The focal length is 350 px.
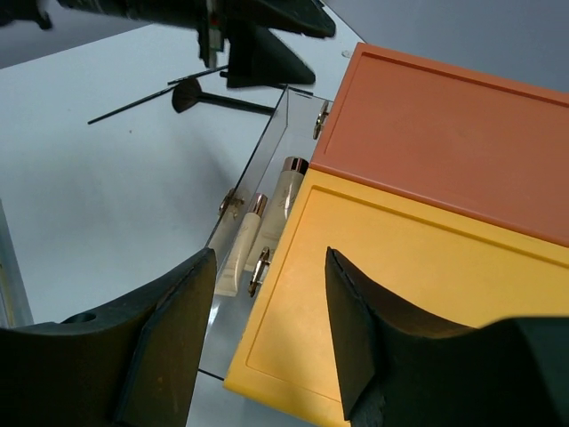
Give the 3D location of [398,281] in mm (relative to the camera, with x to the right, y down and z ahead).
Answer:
(76, 42, 231)

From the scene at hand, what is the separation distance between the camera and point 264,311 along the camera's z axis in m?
0.219

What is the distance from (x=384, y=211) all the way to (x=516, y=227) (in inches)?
3.80

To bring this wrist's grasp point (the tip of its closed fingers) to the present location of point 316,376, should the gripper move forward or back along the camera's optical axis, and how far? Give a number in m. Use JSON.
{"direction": "forward", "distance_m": 0.054}

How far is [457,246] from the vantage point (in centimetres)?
24.5

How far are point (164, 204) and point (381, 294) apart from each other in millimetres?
468

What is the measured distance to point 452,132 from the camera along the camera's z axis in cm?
29.3

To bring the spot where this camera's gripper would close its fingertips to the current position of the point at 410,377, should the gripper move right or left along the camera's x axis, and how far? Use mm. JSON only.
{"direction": "right", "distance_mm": 26}

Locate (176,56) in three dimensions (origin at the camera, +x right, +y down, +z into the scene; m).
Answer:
(-0.208, -0.310, 0.662)

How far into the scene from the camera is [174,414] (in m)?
0.094

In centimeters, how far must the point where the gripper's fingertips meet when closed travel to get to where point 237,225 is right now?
24.9

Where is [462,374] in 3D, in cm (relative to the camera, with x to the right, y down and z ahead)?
(2.3, 2.0, 4.4)

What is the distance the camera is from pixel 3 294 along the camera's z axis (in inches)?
17.69

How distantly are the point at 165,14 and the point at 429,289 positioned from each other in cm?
27.8

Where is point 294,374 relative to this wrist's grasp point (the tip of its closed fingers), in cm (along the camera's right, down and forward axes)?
(1.2, 7.5, 5.4)

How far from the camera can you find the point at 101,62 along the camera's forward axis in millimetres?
646

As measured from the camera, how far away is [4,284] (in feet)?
1.497

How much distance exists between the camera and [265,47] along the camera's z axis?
0.300 metres

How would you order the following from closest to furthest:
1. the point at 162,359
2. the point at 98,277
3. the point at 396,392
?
the point at 396,392 < the point at 162,359 < the point at 98,277

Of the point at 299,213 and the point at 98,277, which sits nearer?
the point at 299,213

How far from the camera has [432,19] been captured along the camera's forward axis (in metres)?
0.556

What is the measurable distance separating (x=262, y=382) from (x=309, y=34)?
23.7 cm

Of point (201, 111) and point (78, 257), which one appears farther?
point (201, 111)

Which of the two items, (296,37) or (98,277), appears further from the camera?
(296,37)

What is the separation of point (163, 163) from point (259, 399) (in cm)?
43.7

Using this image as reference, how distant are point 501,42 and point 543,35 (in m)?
0.054

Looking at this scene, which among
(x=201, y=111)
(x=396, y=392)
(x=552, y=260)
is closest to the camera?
(x=396, y=392)
